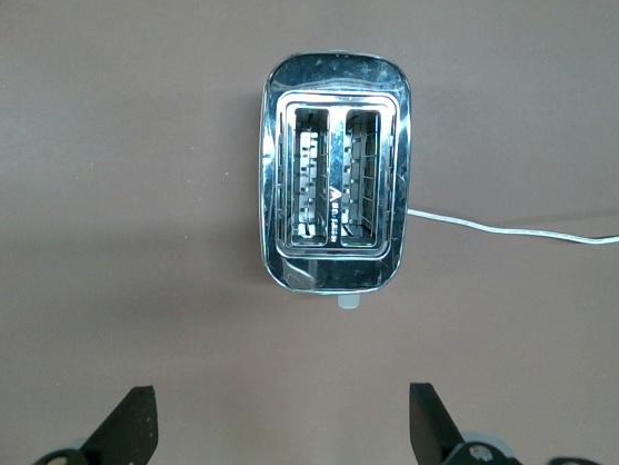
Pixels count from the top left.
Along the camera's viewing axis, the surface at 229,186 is 61.9 centimetres out.
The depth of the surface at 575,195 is 63.3 centimetres.
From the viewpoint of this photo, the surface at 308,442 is 68.3 centimetres away.
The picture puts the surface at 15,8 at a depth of 57.6 centimetres.
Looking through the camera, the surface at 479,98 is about 60.9 centimetres away.
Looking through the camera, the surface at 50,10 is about 57.8 centimetres away.
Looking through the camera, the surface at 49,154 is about 60.3 centimetres away.
